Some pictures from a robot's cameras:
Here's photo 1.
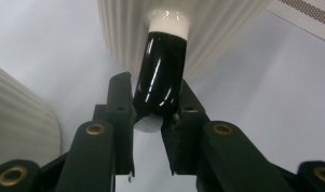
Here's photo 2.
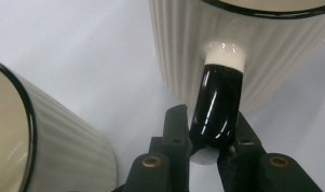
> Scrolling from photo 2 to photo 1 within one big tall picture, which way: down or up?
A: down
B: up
A
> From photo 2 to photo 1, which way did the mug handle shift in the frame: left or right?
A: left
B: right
A
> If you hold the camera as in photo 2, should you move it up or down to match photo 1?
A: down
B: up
A
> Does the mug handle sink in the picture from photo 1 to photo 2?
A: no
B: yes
B
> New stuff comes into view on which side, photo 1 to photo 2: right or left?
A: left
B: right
A
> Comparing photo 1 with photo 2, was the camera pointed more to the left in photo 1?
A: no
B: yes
A
